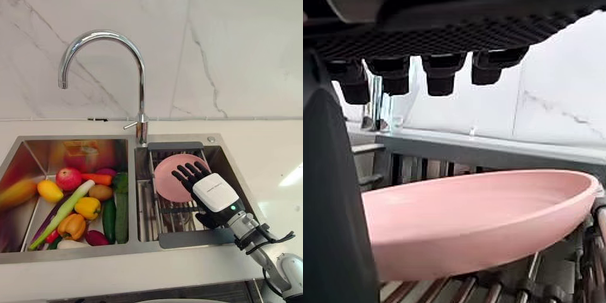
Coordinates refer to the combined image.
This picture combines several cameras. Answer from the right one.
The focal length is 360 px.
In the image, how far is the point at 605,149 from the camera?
462mm

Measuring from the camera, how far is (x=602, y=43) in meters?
0.455

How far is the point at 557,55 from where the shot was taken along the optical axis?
0.471 meters

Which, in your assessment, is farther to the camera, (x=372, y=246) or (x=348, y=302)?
(x=372, y=246)

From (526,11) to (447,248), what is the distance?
98 mm

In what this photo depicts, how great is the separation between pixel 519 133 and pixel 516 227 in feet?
1.162

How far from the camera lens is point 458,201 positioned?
30.0 cm

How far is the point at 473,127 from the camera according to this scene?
20.22 inches

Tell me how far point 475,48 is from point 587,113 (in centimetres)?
40.6

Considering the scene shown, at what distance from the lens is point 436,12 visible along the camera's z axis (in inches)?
2.42

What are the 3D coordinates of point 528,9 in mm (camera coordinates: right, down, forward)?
(13, -25, 65)

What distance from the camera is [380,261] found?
13.7cm

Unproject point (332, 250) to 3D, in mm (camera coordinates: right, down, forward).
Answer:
(-20, 17, 58)

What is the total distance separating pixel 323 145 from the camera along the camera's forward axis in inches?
2.28

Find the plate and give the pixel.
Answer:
[473,219]

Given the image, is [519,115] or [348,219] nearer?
[348,219]

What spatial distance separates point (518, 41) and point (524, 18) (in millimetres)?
15

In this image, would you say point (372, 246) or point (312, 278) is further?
point (372, 246)
